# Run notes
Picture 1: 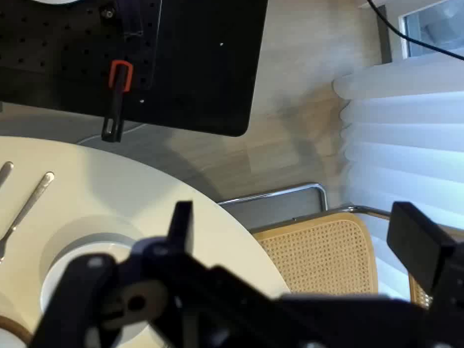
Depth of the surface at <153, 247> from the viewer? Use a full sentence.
The surface at <153, 247> sits 11.4 cm from the camera.
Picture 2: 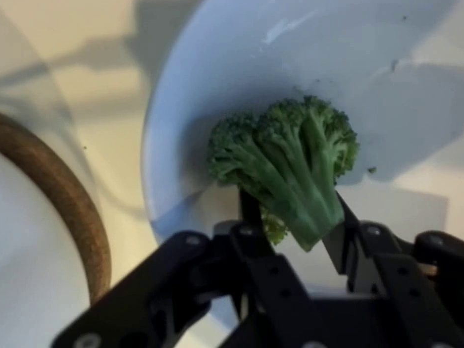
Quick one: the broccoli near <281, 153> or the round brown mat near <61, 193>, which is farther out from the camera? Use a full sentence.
Of the round brown mat near <61, 193> and the broccoli near <281, 153>, the one sitting further away is the round brown mat.
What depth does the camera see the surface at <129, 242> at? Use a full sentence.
The surface at <129, 242> lies at roughly 20.2 cm from the camera.
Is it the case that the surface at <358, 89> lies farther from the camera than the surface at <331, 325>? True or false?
true
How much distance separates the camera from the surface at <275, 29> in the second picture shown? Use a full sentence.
Relative to the camera, the surface at <275, 29> in the second picture shown sits at a depth of 15.1 cm.
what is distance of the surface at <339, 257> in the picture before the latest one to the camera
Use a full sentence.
The surface at <339, 257> in the picture before the latest one is at a depth of 111.5 cm.
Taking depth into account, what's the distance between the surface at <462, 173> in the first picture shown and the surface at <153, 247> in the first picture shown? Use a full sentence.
The vector from the surface at <462, 173> in the first picture shown to the surface at <153, 247> in the first picture shown has a length of 115.3 cm.
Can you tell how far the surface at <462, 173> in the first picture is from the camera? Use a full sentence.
The surface at <462, 173> in the first picture appears at a camera distance of 104.7 cm.
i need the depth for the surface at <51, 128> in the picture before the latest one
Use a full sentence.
The z-distance from the camera to the surface at <51, 128> in the picture before the latest one is 118.4 cm.
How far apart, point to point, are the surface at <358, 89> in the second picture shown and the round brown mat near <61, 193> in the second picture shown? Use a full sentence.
The vector from the surface at <358, 89> in the second picture shown to the round brown mat near <61, 193> in the second picture shown has a length of 15.0 cm.
